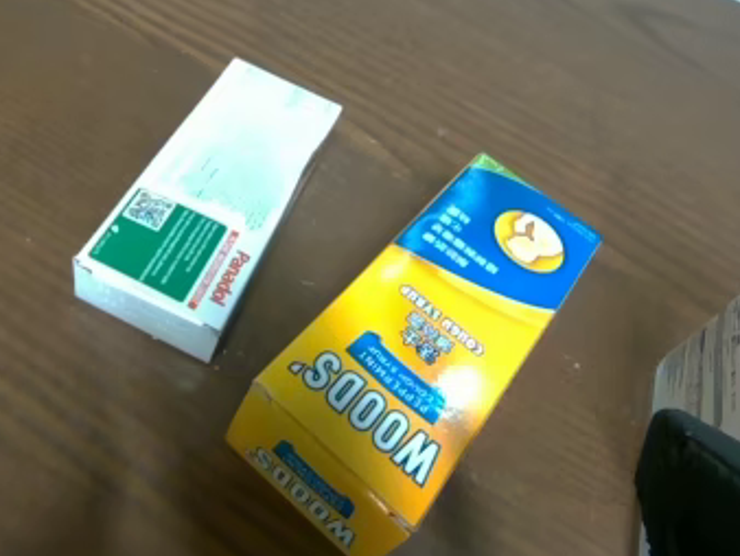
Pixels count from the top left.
Distance from the claw tips to the yellow box @ (371,403) is estimated at 0.11m.
